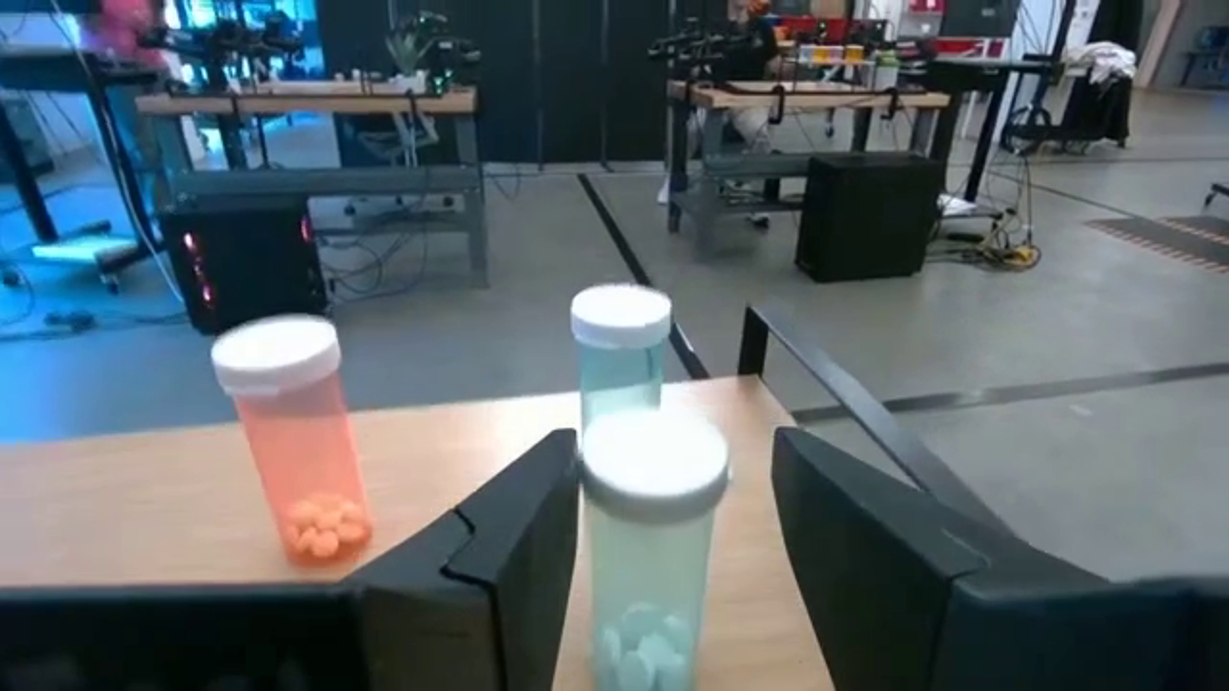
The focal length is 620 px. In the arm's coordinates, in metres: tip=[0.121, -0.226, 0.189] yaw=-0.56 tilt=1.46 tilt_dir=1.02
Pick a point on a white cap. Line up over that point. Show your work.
White cap: at (275, 354)
Where the gripper would land: (680, 688)
Error right in the picture ≈ -0.090 m
Error up in the picture ≈ 0.034 m
Picture right, in the arm's axes = (cos(yaw), sin(yaw)) = (cos(-0.56), sin(-0.56)) = (0.847, -0.531)
Picture up, in the arm's axes = (-sin(yaw), cos(yaw)) = (0.531, 0.847)
Move = error right × picture right + error up × picture up = -0.090 × (0.847, -0.531) + 0.034 × (0.531, 0.847) = (-0.058, 0.077) m
New position = tip + move = (0.121, -0.226) + (-0.058, 0.077) = (0.063, -0.149) m
Length of the move = √((-0.058)² + 0.077²) = 0.096 m
Lined up already (within 0.02 m)? 0.096 ≥ 0.02, so no
